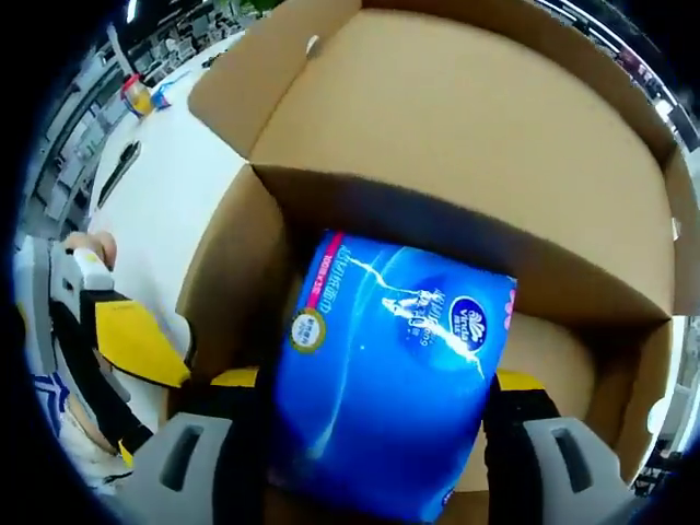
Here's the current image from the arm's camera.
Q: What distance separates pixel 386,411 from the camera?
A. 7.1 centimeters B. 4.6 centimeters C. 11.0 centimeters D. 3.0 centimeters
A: A
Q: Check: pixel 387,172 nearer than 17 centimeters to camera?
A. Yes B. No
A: A
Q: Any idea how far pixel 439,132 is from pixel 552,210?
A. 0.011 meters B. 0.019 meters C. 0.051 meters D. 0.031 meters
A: C
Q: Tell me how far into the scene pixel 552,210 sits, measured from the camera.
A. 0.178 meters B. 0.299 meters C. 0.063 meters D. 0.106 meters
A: C
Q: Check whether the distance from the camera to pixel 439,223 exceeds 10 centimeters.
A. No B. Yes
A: A
